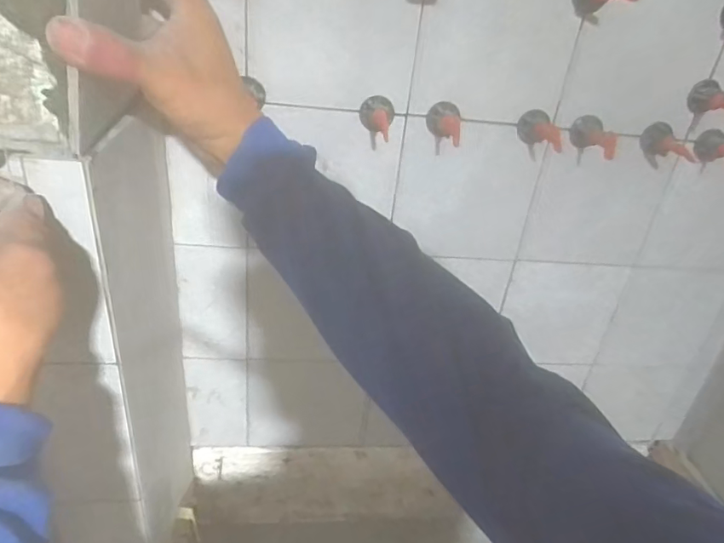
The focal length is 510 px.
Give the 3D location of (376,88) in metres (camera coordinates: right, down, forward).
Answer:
(0.013, -0.169, 0.470)

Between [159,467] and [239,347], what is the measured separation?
0.150 m

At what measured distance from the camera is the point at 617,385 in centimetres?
74.8

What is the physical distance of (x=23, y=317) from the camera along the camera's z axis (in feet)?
0.749

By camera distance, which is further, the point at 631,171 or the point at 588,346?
the point at 588,346

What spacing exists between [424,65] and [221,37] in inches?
8.23

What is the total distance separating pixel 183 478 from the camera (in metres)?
0.625

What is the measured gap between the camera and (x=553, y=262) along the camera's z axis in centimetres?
59.7

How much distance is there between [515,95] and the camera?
1.603ft

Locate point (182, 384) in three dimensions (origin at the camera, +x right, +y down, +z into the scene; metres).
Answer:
(-0.214, 0.135, 0.607)

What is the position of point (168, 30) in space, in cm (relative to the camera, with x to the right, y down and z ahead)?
(-11.2, -14.0, 29.4)

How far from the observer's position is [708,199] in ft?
1.840

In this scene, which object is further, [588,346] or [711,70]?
[588,346]

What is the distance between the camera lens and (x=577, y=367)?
67.6 centimetres

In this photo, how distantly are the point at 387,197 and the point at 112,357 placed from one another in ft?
0.975

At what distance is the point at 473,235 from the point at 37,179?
41.0 cm

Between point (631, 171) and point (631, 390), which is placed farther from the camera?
point (631, 390)

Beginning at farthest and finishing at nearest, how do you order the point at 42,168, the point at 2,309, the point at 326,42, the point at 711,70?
1. the point at 711,70
2. the point at 326,42
3. the point at 42,168
4. the point at 2,309

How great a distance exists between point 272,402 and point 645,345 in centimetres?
50.8

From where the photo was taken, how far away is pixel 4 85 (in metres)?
0.302

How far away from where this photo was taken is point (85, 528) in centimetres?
44.9

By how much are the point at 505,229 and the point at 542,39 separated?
19.3 cm

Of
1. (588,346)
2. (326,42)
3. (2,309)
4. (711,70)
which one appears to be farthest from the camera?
(588,346)
